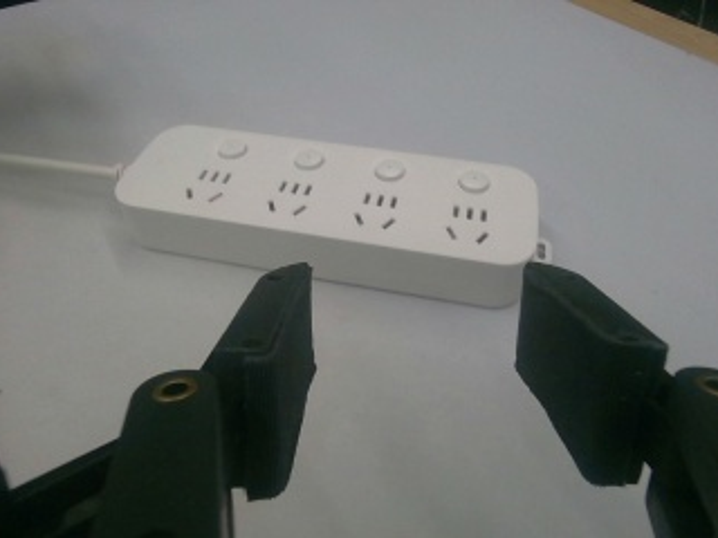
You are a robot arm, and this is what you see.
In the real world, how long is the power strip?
8.0 in
